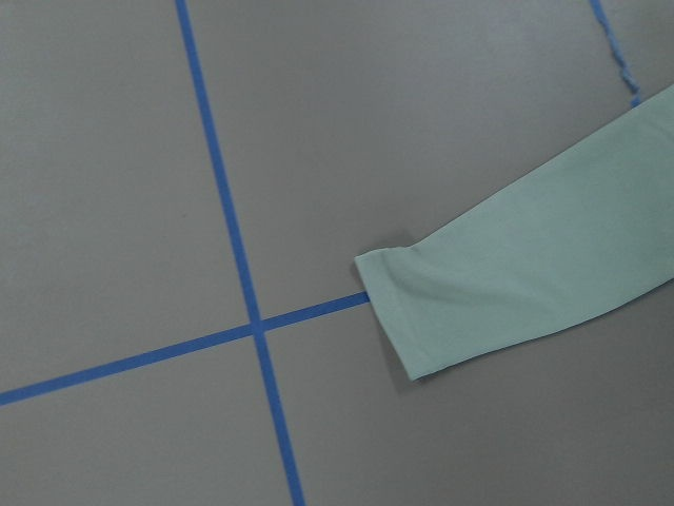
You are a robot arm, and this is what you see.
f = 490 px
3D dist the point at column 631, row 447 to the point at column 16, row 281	52.5 cm
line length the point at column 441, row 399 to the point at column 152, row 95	36.6 cm
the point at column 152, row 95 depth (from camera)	44.1 cm
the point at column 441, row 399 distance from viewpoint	40.3 cm
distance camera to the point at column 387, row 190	43.7 cm
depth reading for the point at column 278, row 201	42.7 cm
